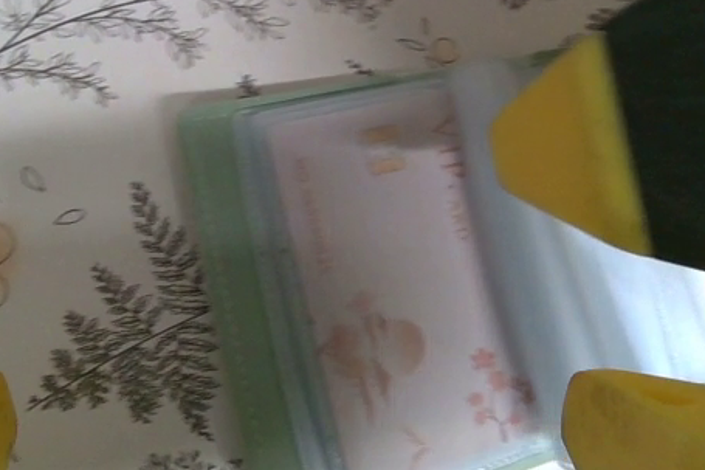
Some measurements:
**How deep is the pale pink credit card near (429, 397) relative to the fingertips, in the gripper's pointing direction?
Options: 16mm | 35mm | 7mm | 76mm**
35mm

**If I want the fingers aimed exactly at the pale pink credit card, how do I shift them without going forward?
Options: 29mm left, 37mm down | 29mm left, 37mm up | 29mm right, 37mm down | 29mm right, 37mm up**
29mm right, 37mm down

